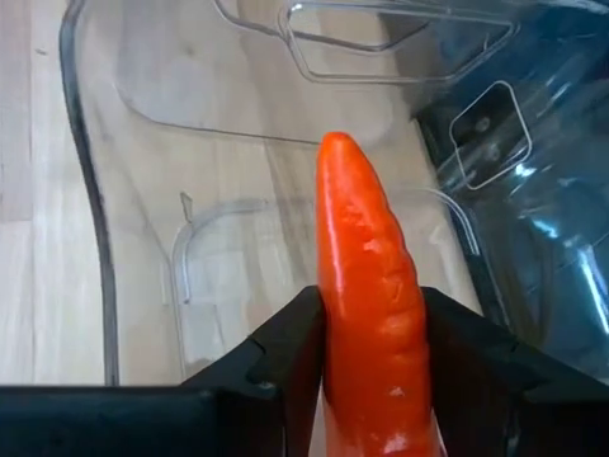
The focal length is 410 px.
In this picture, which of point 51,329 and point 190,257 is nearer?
point 51,329

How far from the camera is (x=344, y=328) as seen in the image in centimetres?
8.9

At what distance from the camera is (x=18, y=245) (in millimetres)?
159

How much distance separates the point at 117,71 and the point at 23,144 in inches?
2.05

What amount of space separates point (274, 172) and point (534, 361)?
0.15m

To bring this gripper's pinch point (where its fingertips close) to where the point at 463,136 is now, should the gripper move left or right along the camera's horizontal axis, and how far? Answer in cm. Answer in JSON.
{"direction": "right", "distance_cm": 6.9}

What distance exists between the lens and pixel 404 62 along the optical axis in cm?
25.3

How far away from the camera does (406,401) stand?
0.270 feet

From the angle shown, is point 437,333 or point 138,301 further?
point 138,301

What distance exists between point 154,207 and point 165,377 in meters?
0.07

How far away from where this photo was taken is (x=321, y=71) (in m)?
0.23

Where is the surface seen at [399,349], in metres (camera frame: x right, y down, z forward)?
(0.020, 0.025, 0.084)

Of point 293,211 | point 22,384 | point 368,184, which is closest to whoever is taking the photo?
point 368,184

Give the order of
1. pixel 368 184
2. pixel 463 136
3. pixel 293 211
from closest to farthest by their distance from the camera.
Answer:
pixel 368 184 → pixel 293 211 → pixel 463 136

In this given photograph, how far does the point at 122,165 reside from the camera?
18.0 cm

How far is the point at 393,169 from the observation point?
22.1 cm

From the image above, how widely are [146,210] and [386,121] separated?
0.446 feet

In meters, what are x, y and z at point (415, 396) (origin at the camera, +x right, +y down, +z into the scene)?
(0.023, 0.035, 0.083)

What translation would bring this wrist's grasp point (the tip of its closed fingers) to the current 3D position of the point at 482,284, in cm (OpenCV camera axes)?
(7.5, 1.0, 10.1)

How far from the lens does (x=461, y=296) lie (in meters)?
0.20

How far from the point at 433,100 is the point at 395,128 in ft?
0.10

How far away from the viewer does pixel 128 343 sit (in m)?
0.16

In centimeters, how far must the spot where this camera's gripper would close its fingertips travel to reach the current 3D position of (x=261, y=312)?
7.7

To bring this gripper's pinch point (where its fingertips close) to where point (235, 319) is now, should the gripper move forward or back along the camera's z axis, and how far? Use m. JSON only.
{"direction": "forward", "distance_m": 0.062}

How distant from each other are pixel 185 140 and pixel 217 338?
0.296 ft

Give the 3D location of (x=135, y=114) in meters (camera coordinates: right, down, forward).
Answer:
(-0.076, -0.051, 0.191)
